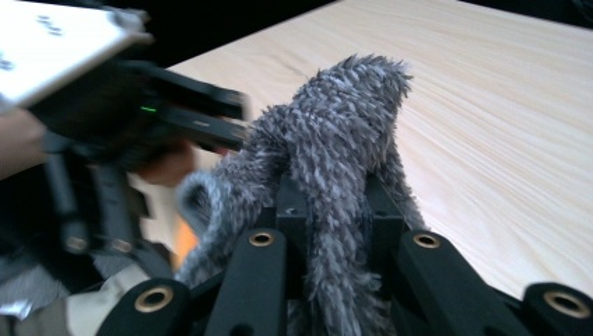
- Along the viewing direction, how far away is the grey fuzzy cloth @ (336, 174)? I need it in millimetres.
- 80 mm.
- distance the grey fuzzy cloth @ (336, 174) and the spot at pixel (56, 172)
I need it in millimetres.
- 156 mm.
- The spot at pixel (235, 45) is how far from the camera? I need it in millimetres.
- 547 mm.
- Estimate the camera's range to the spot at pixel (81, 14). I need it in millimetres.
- 133 mm.
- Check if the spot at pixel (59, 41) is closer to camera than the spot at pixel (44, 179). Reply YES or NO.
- YES.
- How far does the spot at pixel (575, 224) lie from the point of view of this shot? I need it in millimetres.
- 220 mm.
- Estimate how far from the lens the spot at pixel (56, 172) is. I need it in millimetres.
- 157 mm.
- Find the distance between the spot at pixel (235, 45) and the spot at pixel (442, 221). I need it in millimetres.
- 464 mm.
